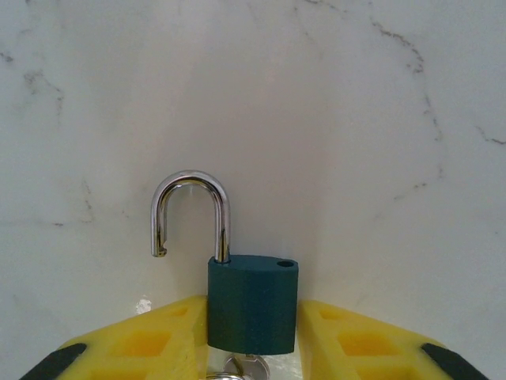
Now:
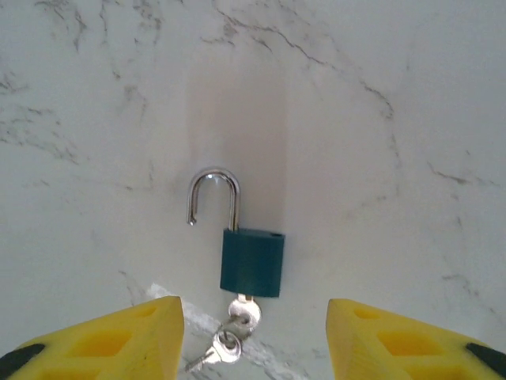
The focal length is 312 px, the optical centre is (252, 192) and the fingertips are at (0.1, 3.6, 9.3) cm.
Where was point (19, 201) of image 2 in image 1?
out of view
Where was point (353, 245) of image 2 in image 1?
[389, 254]
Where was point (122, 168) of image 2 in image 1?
[41, 196]
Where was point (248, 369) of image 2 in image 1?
out of view
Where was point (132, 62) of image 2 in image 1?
[27, 35]
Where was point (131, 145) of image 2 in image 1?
[50, 160]
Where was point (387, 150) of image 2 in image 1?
[420, 118]
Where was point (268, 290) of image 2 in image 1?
[278, 344]
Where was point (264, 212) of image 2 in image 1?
[264, 227]
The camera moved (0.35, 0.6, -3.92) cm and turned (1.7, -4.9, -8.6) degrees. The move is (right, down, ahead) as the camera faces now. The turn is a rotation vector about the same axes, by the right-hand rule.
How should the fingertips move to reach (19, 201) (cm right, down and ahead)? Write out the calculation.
In image 1: out of view, so can't triangulate
Estimated depth: about 13.9 cm
Right of the camera = (x - centre x) * depth / focal length = (19 - 252) * 13.9 / 312 = -10.4 cm
Down from the camera = (y - centre y) * depth / focal length = (201 - 192) * 13.9 / 312 = 0.4 cm
Offset = (right, down, depth) - fingertips = (-10.4, 0.4, 13.9) - (0.1, 3.6, 9.3) = (-10.5, -3.2, 4.6) cm
If I closed now, would that point be between the fingertips? no
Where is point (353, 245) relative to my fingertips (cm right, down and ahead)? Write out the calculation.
In image 1: (389, 254)
Lens distortion: small
Without the rotation = (389, 254) rotated by (-1.7, 4.9, 8.6) degrees = (411, 289)
Parallax in x = 411 - 353 = 58 px
Pixels from centre = 411 - 252 = 159 px
Depth = (focal length * move right - pixels from centre * move ahead) / parallax = (312 * 0.35 - 159 * (-3.92)) / 58 = (109.2 - (-623.28)) / 58 = 732.48 / 58 = 12.6 cm
Right of the camera = (x - centre x) * depth / focal length = (353 - 252) * 12.6 / 312 = 4.1 cm
Down from the camera = (y - centre y) * depth / focal length = (245 - 192) * 12.6 / 312 = 2.1 cm
Offset = (right, down, depth) - fingertips = (4.1, 2.1, 12.6) - (0.1, 3.6, 9.3) = (4.0, -1.5, 3.3) cm
If I closed now, would that point be between the fingertips? no
